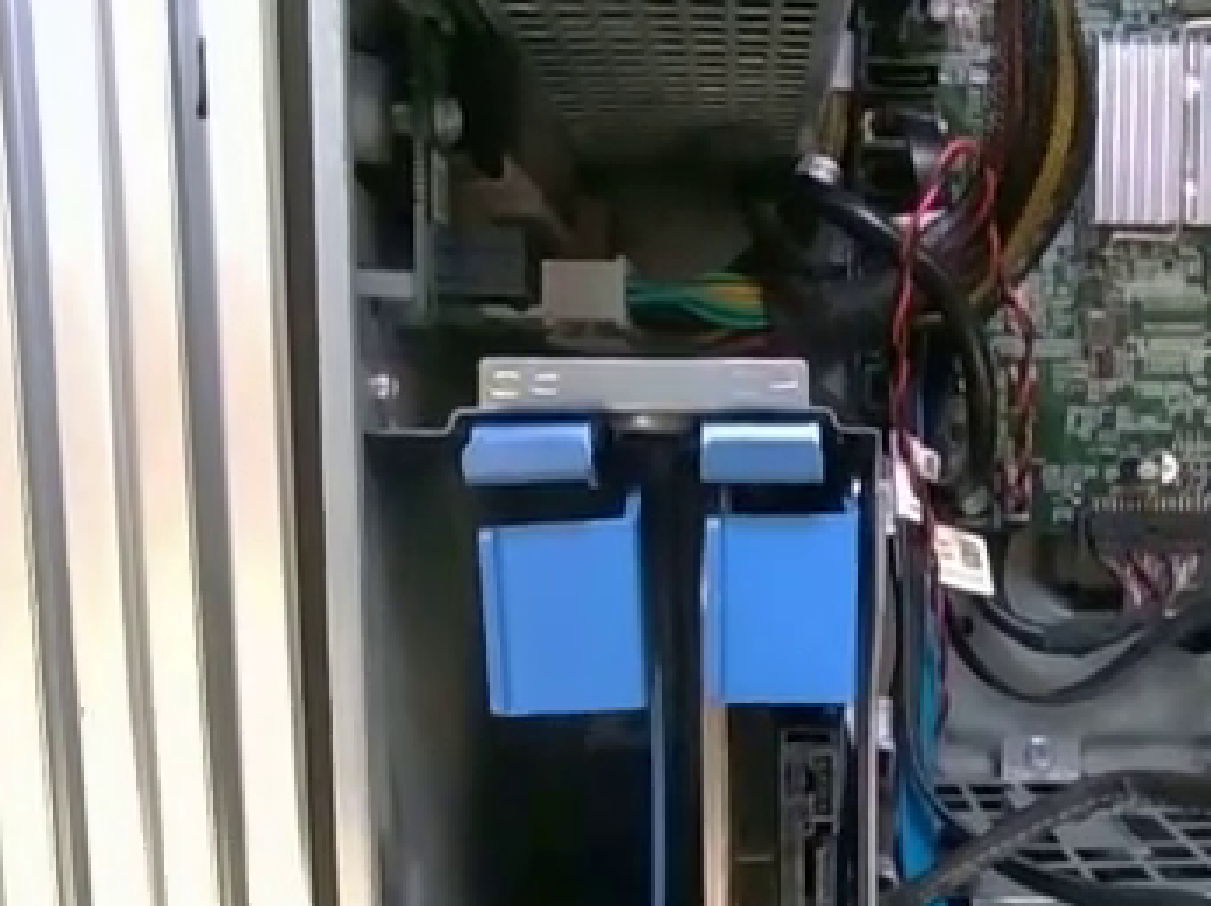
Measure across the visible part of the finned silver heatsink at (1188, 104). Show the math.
Actual size: about 4.6 cm
Edge pixels: (1188, 26), (1188, 229)
Size in pixels = 229 - 26 = 203 px
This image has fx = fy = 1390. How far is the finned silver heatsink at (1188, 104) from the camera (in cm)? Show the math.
Distance from the camera = focal length * actual size / size in pixels = 1390 * 4.6 / 203 = 31.5 cm
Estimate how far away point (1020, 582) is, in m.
0.336
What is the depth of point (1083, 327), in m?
0.323
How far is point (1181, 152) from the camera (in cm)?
31.7
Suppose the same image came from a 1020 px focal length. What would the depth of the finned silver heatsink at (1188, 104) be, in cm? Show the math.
Distance from the camera = focal length * actual size / size in pixels = 1020 * 4.6 / 203 = 23.1 cm
